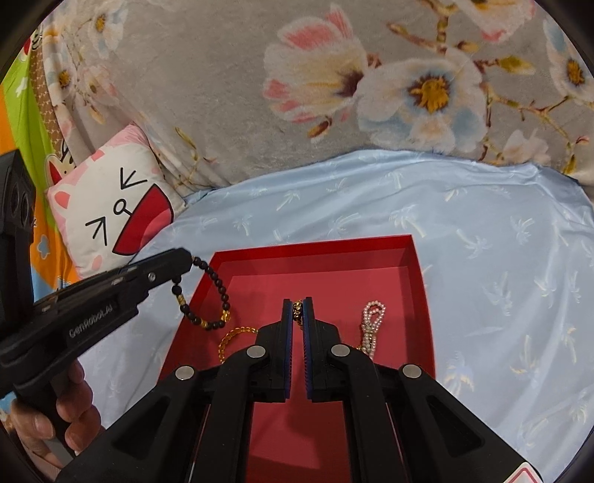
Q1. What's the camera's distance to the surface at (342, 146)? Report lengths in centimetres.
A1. About 37.6 cm.

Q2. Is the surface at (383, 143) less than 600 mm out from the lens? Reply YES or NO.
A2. YES.

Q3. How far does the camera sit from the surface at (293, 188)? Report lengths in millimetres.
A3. About 395 mm.

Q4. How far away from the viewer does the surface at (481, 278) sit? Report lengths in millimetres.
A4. About 192 mm.

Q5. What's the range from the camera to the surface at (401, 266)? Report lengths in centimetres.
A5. About 24.6 cm.

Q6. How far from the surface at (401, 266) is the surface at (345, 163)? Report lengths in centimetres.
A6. About 21.5 cm.

